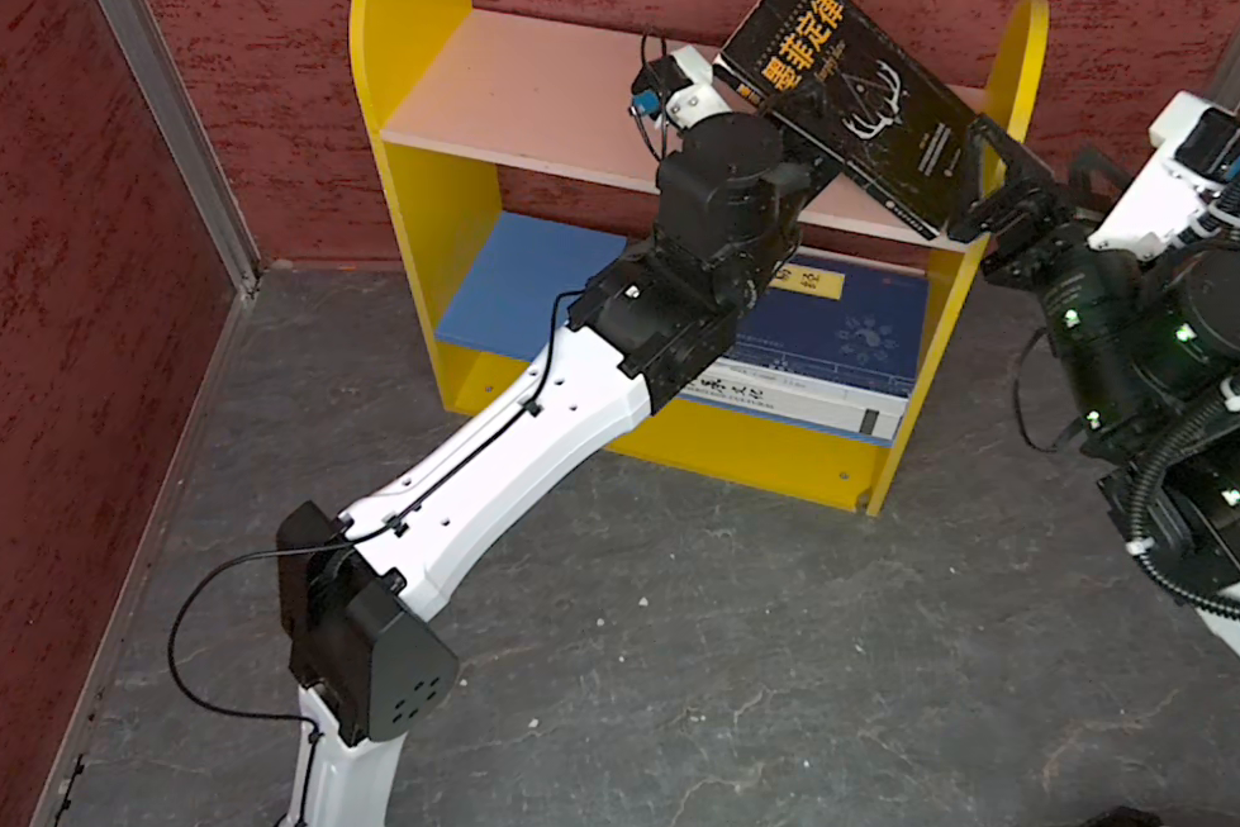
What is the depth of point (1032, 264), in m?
0.544
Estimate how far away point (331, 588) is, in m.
0.525
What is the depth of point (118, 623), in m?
0.967
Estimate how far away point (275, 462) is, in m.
1.044
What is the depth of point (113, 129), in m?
0.981
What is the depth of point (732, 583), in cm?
95.3
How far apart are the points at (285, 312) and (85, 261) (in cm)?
29.3
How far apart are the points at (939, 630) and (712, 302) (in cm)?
54.4
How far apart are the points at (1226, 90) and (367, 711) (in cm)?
110.0
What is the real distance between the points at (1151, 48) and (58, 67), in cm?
115.7
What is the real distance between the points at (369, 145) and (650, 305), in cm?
37.9
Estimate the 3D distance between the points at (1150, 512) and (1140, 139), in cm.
83.0
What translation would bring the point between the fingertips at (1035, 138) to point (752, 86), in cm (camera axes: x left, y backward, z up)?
17.5, -7.2, 5.5
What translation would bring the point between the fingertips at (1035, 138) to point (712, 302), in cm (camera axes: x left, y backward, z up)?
21.2, 3.2, -10.8
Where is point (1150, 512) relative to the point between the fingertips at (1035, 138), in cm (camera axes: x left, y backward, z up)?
-0.3, 13.1, -22.1
